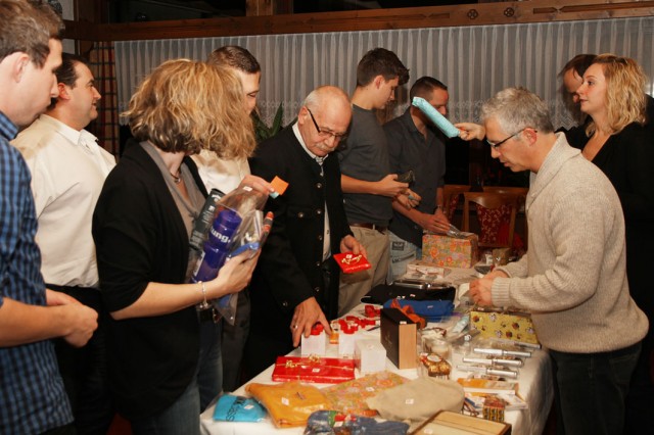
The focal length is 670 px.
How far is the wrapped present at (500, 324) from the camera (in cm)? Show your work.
Endpoints: (469, 320), (535, 331)
True span: about 24.8 cm
Span in the image = sqrt((535 - 469)^2 + (331 - 320)^2) = 67 px
Depth = focal length * true span / span in the image = 670 * 24.8 / 67 = 248.0 cm
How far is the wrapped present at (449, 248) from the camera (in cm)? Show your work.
Endpoints: (421, 247), (478, 251)
True span: about 31.2 cm
Span in the image = sqrt((478 - 421)^2 + (251 - 247)^2) = 57 px
Depth = focal length * true span / span in the image = 670 * 31.2 / 57 = 366.7 cm
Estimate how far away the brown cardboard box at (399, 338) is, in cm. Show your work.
Endpoints: (398, 309), (400, 369)
True span: about 19.6 cm
Span in the image = sqrt((400 - 398)^2 + (369 - 309)^2) = 60 px
Depth = focal length * true span / span in the image = 670 * 19.6 / 60 = 218.9 cm
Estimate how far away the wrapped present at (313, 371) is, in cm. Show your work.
Endpoints: (273, 368), (354, 371)
True span: about 25.3 cm
Span in the image = sqrt((354 - 273)^2 + (371 - 368)^2) = 81 px
Depth = focal length * true span / span in the image = 670 * 25.3 / 81 = 209.3 cm
